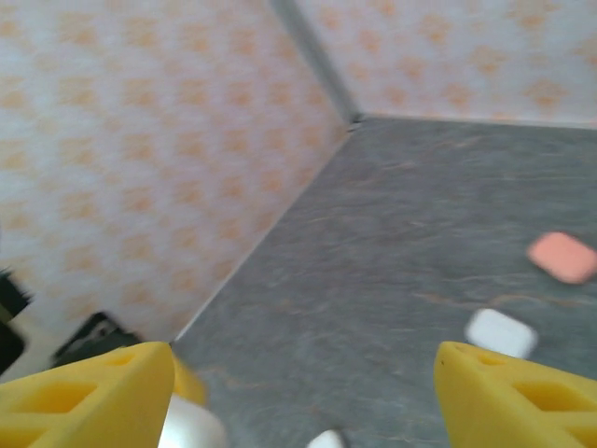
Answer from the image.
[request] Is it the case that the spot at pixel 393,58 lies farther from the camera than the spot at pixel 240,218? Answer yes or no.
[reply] No.
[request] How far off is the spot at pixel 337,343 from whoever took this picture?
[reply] 49.8 centimetres.
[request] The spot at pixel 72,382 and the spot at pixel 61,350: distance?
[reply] 16.3 centimetres.
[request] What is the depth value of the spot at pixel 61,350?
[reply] 20.0 centimetres.
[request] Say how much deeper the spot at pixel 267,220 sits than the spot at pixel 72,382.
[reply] 77.7 centimetres.
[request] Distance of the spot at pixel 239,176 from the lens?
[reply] 78.1 centimetres.
